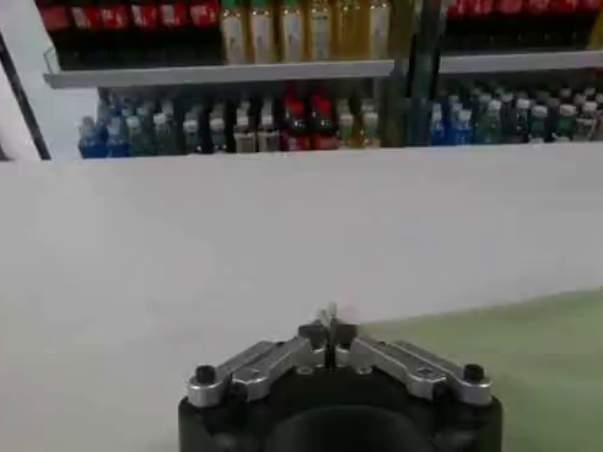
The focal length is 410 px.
<question>Compare the shirt near <571, 367> with the surface at <467, 69>: which one is closer to the camera? Format: JSON</question>
<answer>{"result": "shirt near <571, 367>"}</answer>
<question>Work out which of the surface at <396, 82> and the surface at <249, 283> is closer to the camera. Format: JSON</question>
<answer>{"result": "surface at <249, 283>"}</answer>
<question>Find out if the surface at <561, 151> is farther than 20 centimetres from the camera
Format: JSON</question>
<answer>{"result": true}</answer>
<question>Quick one: depth of the surface at <380, 108> (cm)? Format: JSON</question>
<answer>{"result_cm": 117.5}</answer>
<question>Estimate how far from the lens the surface at <186, 107> is. Measure in cm. Format: JSON</question>
<answer>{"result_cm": 122.8}</answer>
<question>How far is the surface at <581, 28> from where the picture was taken (cm)? Format: JSON</question>
<answer>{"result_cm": 106.4}</answer>
